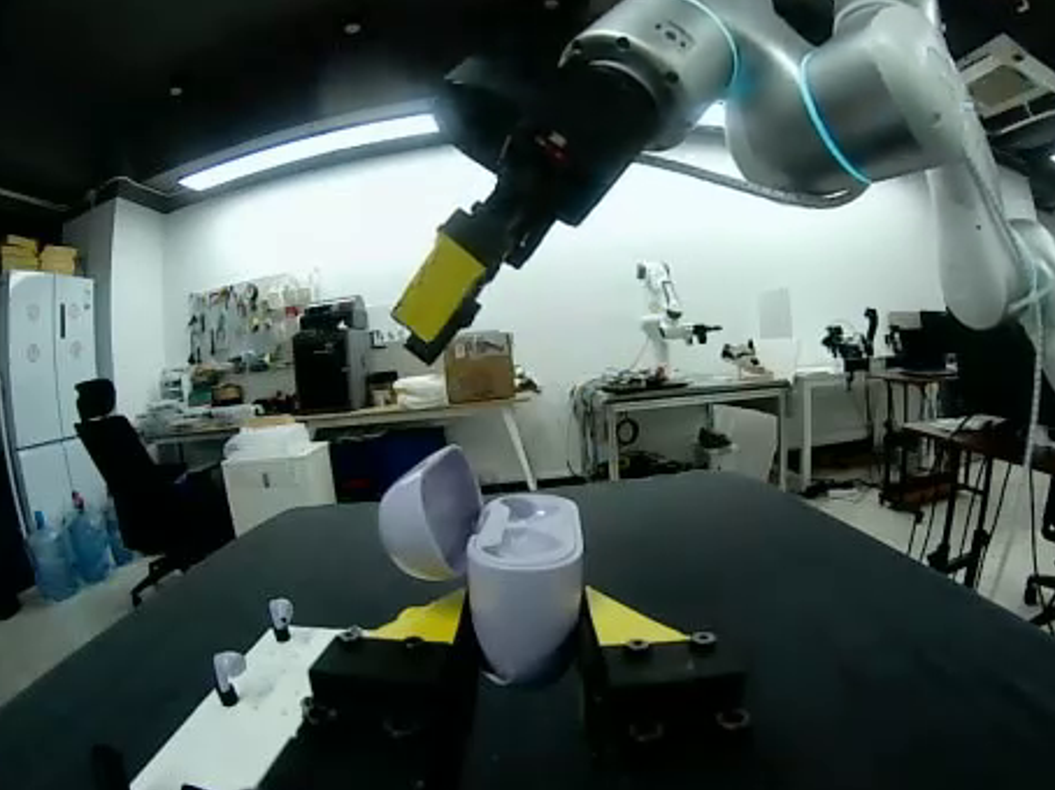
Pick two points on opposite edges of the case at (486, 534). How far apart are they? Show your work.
Actual span ≈ 5.1 cm
Opposite edges: (424, 463), (571, 631)
Span in the image = sqrt((571 - 424)^2 + (631 - 463)^2) = 223 px
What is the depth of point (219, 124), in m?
2.503
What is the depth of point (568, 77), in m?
0.221
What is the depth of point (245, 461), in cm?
192.2
